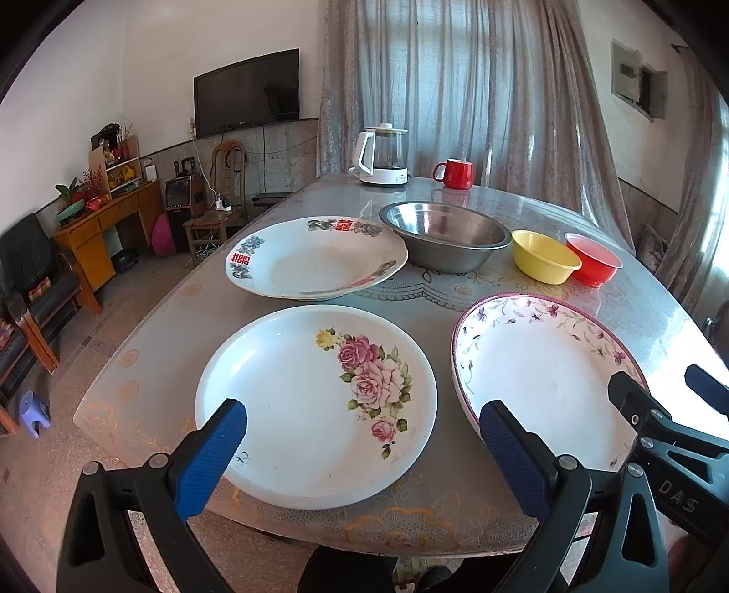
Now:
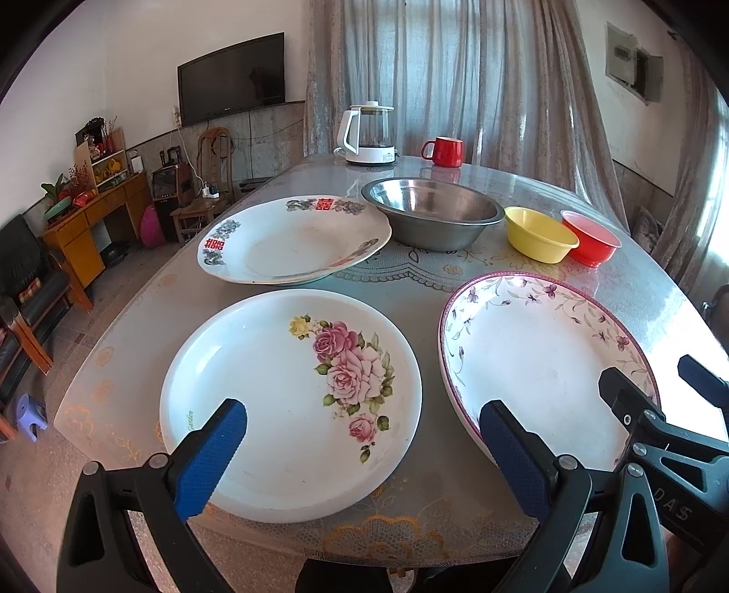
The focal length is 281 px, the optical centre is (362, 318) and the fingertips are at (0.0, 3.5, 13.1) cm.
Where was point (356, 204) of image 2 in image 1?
[374, 226]
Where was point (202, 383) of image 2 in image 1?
[235, 385]
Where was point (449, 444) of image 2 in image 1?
[459, 446]
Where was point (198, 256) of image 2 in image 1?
[226, 269]
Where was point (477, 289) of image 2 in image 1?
[485, 309]
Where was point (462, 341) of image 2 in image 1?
[471, 355]
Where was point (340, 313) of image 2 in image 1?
[363, 327]
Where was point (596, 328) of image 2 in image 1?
[595, 344]
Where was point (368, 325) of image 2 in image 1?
[388, 338]
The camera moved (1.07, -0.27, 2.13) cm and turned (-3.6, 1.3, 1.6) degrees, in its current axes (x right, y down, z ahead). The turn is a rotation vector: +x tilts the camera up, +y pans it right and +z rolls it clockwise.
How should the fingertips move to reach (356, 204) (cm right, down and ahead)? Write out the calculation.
Match in image 1: (374, 226)
Lens distortion: small
With the camera's turn undone = (374, 226) rotated by (3.6, -1.3, -1.6) degrees = (365, 206)
Disparity in x = 365 - 356 = 9 px, too small to triangulate
Depth by eye ≈ 31.5 cm
Right of the camera ≈ -0.6 cm
Down from the camera ≈ -13.6 cm
From the fingertips = (right, down, depth) - fingertips = (-0.6, -13.6, 31.5) - (0.0, 3.5, 13.1) = (-0.6, -17.1, 18.4) cm
Between the fingers? no
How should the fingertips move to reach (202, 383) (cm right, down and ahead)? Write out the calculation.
Match in image 1: (235, 385)
Lens distortion: too large to triangulate
Depth by eye ≈ 15.4 cm
Right of the camera ≈ -10.1 cm
Down from the camera ≈ 4.1 cm
From the fingertips = (right, down, depth) - fingertips = (-10.1, 4.1, 15.4) - (0.0, 3.5, 13.1) = (-10.1, 0.6, 2.3) cm
Between the fingers? no
